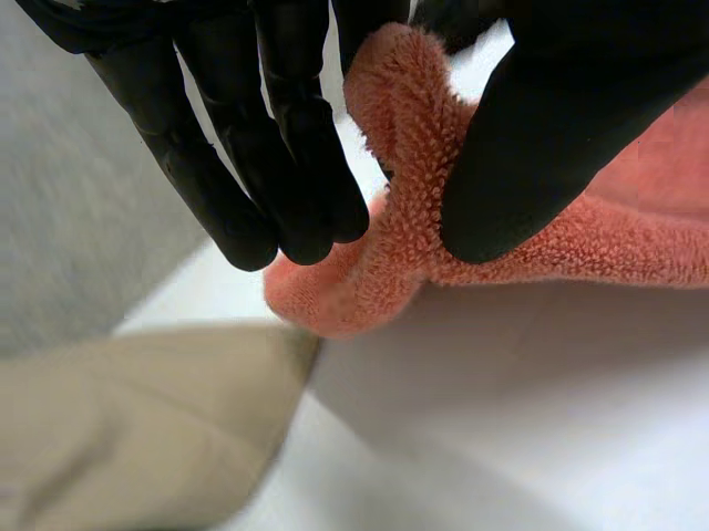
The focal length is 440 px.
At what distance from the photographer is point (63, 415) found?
25.4 centimetres

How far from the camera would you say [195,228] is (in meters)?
0.649

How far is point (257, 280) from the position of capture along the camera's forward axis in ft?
1.622

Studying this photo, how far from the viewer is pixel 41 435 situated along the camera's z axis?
240mm

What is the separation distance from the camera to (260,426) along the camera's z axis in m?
0.297
